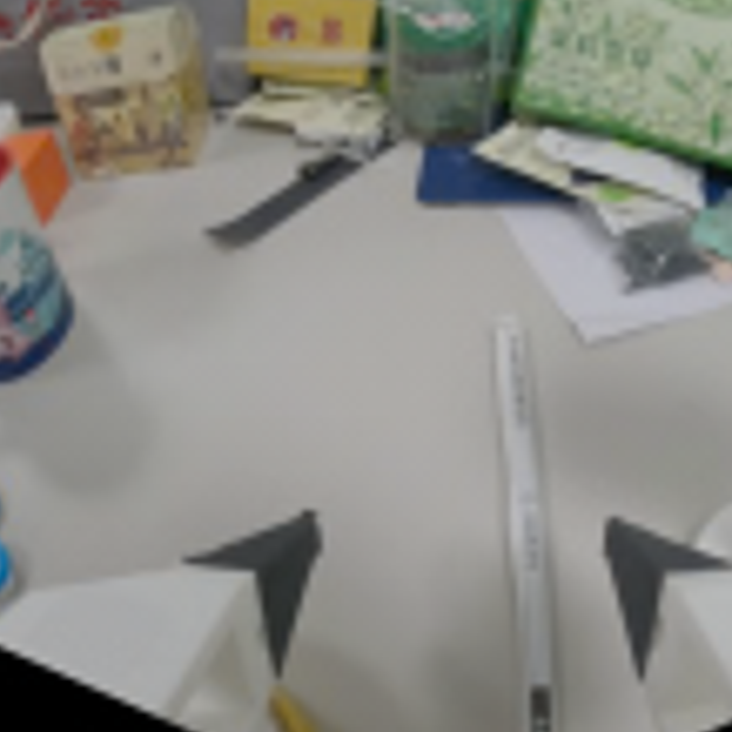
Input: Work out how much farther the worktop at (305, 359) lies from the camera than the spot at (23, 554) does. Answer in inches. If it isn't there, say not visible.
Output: 2.4
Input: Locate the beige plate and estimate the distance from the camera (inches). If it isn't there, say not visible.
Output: not visible
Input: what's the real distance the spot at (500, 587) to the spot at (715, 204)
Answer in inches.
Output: 10.2
